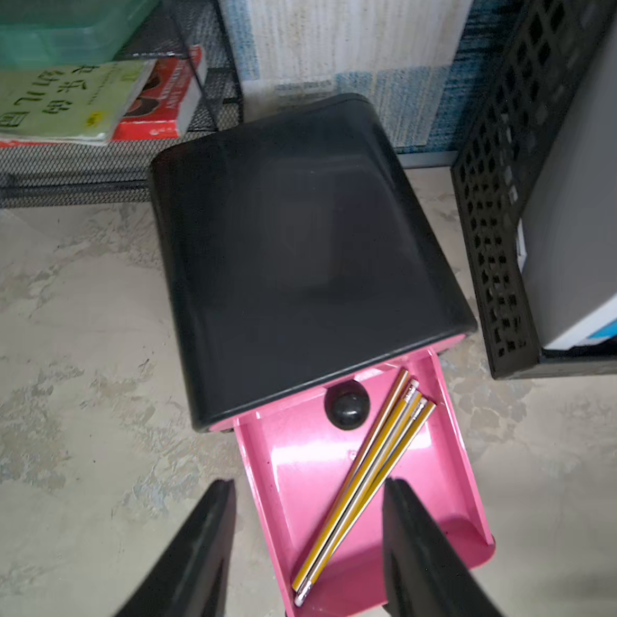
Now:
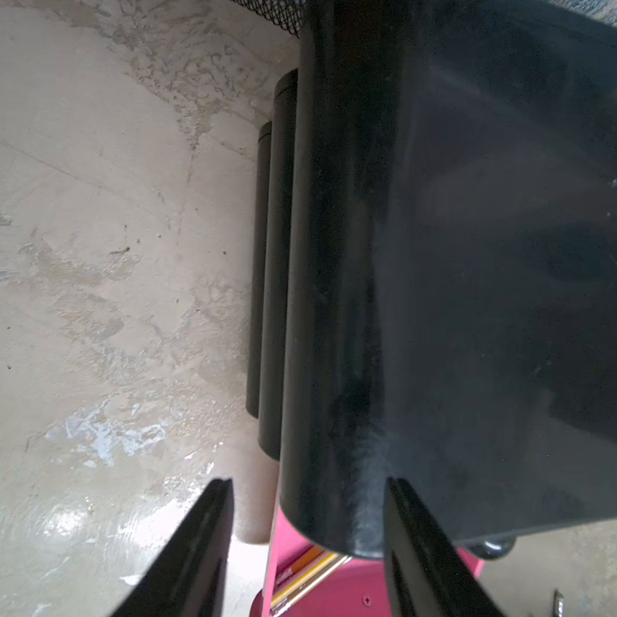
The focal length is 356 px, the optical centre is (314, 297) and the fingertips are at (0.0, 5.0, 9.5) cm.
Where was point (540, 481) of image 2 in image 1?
[354, 344]
